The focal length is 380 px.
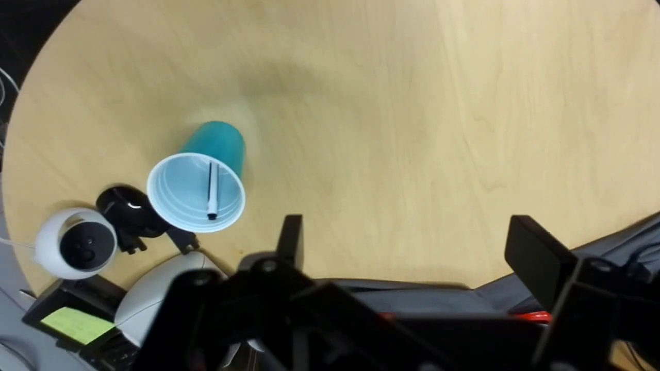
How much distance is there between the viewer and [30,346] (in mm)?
1128

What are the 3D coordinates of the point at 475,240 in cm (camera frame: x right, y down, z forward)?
(22.5, 8.4, 60.2)

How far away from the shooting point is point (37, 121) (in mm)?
453

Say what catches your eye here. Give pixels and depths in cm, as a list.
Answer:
- controller [77, 244]: 49.9 cm

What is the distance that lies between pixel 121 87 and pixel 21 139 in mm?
149

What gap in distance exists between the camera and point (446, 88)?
1.516 ft

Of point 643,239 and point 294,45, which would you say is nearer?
point 294,45

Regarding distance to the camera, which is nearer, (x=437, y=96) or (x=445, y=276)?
(x=437, y=96)

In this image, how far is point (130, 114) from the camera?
1.496 feet

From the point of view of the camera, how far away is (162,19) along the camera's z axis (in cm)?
40.4

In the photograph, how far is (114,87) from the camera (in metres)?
0.438

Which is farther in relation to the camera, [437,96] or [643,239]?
[643,239]

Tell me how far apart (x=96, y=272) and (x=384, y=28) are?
47.8 cm

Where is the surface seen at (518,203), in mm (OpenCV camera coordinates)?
(278, 25, 567)

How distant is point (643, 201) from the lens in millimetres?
578

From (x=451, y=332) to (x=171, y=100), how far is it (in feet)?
1.456

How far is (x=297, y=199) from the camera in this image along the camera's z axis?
1.765 ft

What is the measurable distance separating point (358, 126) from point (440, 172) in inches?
5.48
